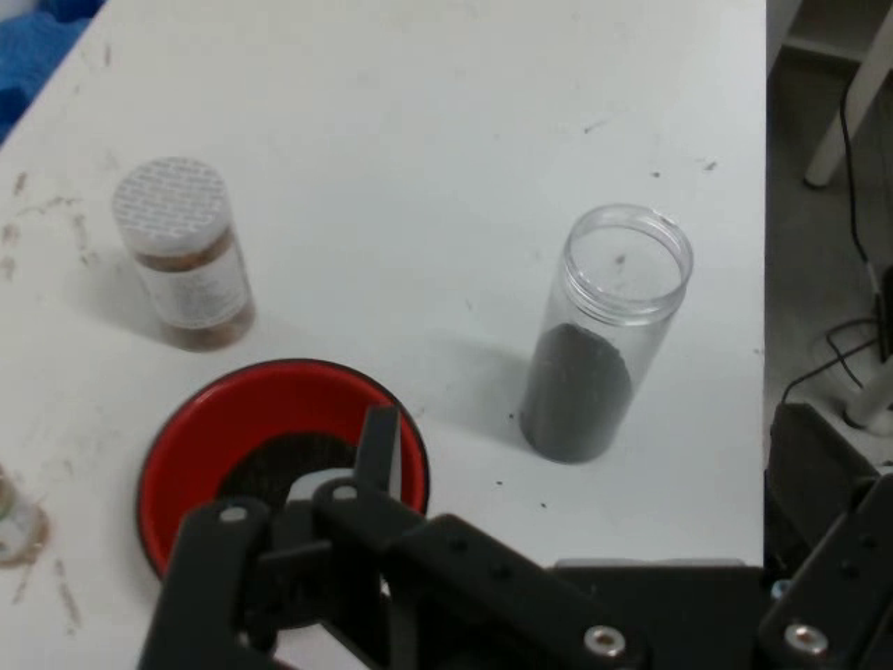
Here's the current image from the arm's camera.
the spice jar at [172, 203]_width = 60 millimetres
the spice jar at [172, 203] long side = 128 millimetres
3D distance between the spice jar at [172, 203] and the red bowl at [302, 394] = 134 millimetres
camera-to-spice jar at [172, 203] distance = 489 millimetres
